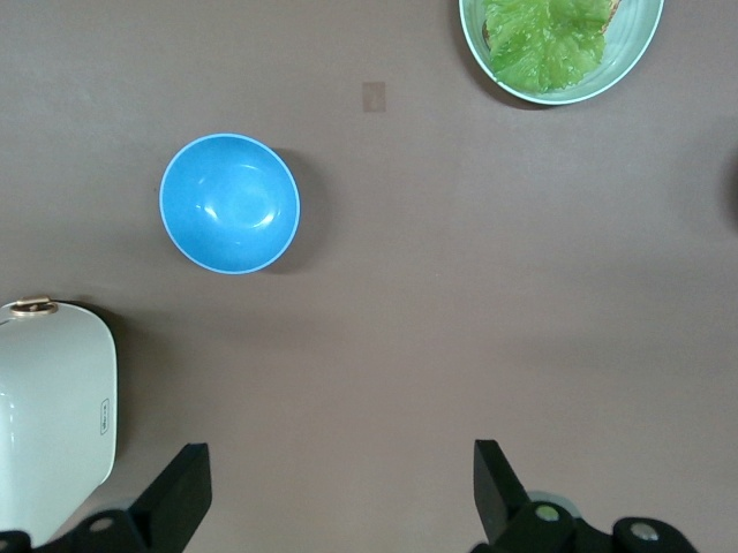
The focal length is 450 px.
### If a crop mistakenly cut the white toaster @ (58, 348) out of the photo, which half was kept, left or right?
right

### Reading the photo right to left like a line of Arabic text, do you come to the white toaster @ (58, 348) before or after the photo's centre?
after

